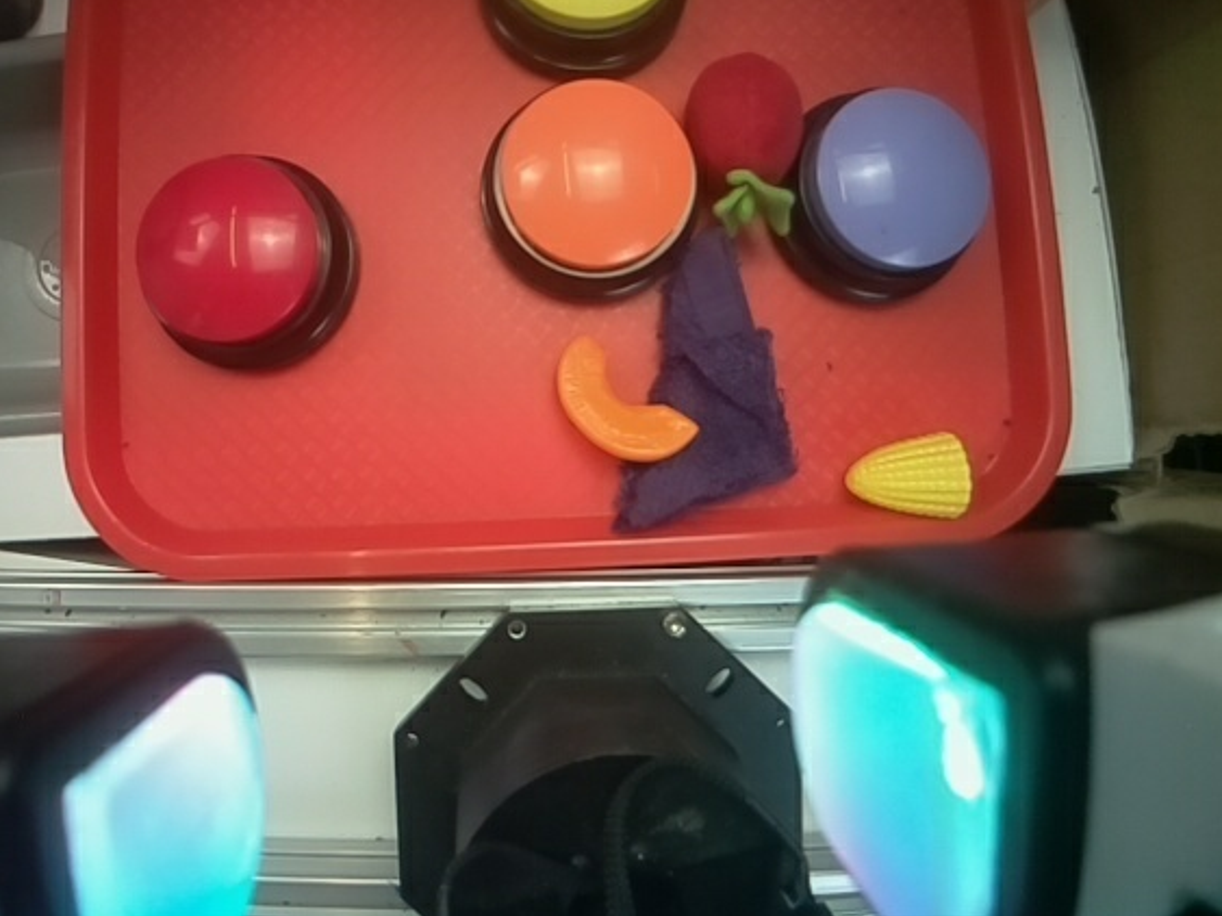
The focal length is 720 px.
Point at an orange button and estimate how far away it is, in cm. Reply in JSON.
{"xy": [591, 176], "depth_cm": 26.2}
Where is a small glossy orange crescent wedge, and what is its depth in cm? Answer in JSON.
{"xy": [621, 409], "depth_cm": 27.7}
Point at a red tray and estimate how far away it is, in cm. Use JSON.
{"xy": [374, 443], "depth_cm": 29.3}
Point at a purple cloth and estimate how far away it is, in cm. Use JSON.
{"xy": [715, 383], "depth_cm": 27.5}
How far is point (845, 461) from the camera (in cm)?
29.4
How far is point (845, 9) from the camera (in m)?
0.303
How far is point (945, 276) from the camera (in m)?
0.298
